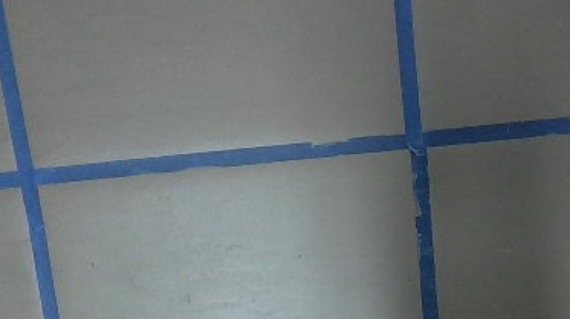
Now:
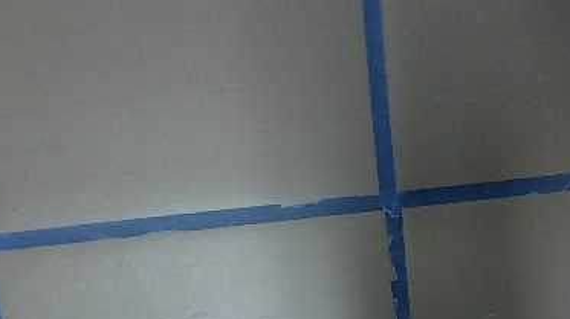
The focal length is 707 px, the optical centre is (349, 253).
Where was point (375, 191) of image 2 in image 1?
[401, 130]
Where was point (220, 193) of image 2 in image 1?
[255, 130]
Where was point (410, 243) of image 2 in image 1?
[434, 181]
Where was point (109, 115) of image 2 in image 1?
[150, 55]
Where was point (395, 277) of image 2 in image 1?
[419, 212]
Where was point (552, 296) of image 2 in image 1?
[568, 233]
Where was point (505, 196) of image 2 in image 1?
[525, 136]
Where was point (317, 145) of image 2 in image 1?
[346, 86]
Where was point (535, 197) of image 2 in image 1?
[554, 137]
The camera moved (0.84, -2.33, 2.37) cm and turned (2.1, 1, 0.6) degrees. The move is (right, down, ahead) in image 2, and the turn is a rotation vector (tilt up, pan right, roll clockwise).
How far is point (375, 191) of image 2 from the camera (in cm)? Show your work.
In image 1: (401, 130)
Lens distortion: small
Corrected for the turn = (401, 130) rotated by (-2.1, -1, -0.6) degrees = (387, 156)
Shift in y = 156 - 191 = -35 px
Pixels from centre = 156 - 253 = -97 px
Depth = (focal length * move down - pixels from centre * move ahead) / shift = (707 * (-2.33) - (-97) * 2.37) / (-35) = (-1647.31 - (-229.89)) / (-35) = -1417.42 / (-35) = 40.5 cm
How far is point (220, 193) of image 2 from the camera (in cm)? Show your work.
In image 1: (255, 130)
Lens distortion: small
Corrected for the turn = (255, 130) rotated by (-2.1, -1, -0.6) degrees = (242, 157)
Shift in y = 157 - 193 = -36 px
Pixels from centre = 157 - 253 = -96 px
Depth = (focal length * move down - pixels from centre * move ahead) / shift = (707 * (-2.33) - (-96) * 2.37) / (-36) = (-1647.31 - (-227.52)) / (-36) = -1419.79 / (-36) = 39.4 cm
